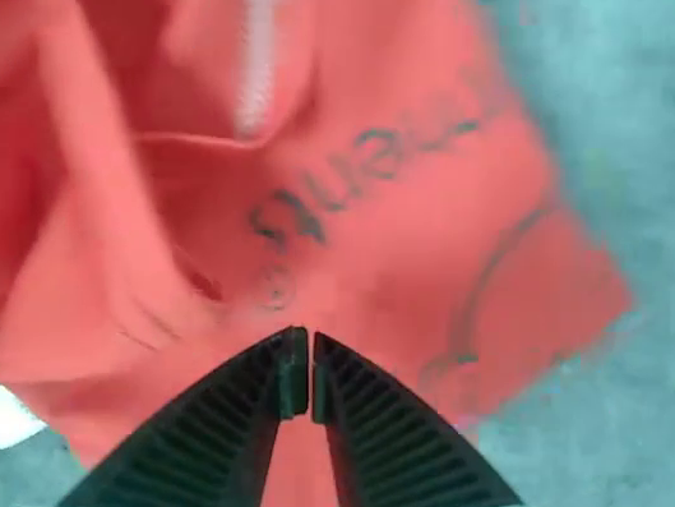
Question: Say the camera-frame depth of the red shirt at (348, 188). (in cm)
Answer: 16.2 cm

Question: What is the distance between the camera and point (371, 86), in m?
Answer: 0.153 m

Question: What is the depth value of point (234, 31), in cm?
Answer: 14.4 cm

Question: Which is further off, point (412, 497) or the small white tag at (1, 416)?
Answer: the small white tag at (1, 416)

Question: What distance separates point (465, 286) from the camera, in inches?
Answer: 6.7 in

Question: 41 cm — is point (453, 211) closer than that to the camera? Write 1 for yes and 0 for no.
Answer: 1

